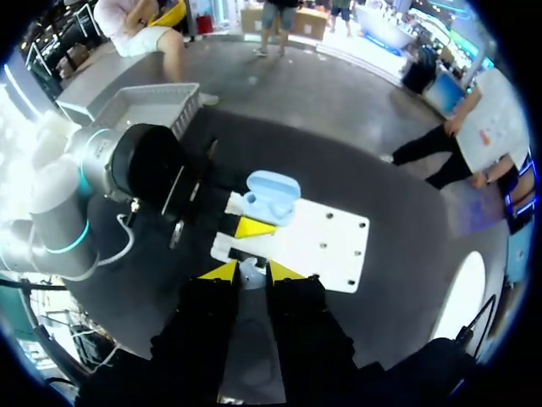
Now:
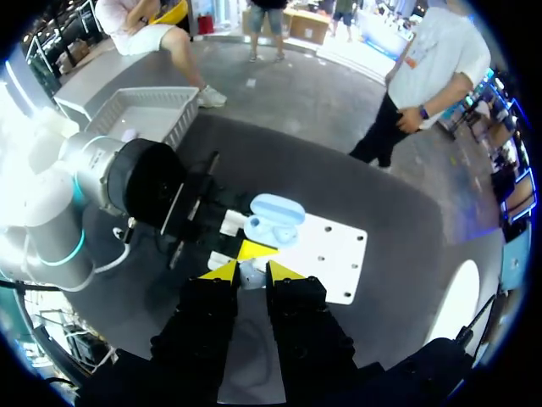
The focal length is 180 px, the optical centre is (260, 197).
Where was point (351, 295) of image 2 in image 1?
[354, 283]
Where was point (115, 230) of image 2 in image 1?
[119, 216]
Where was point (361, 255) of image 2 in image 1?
[363, 242]
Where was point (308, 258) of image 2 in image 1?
[310, 244]
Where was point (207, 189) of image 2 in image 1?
[206, 171]
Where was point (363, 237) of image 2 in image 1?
[366, 224]
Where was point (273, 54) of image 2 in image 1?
[275, 51]
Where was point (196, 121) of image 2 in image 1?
[197, 115]
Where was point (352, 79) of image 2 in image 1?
[353, 73]
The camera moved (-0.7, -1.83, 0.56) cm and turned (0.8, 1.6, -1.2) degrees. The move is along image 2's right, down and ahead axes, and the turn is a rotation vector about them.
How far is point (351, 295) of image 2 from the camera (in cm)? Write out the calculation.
Match in image 1: (354, 283)
Lens distortion: too large to triangulate
Depth by eye ≈ 29.0 cm
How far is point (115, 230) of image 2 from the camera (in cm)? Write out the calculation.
Match in image 1: (119, 216)
Lens distortion: too large to triangulate
Depth by eye ≈ 16.4 cm
